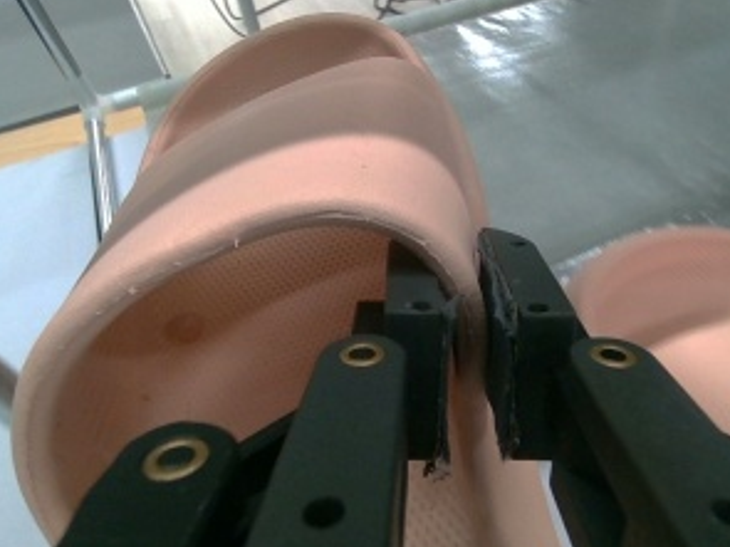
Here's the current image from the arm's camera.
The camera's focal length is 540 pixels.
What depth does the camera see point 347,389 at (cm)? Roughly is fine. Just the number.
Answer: 7
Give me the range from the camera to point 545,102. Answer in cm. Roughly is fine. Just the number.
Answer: 30
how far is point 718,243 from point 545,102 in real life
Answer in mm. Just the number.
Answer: 153
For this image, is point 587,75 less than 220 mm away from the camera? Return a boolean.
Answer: false
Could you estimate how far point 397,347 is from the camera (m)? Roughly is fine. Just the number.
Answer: 0.08
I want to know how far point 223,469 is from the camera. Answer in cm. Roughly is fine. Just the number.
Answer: 6
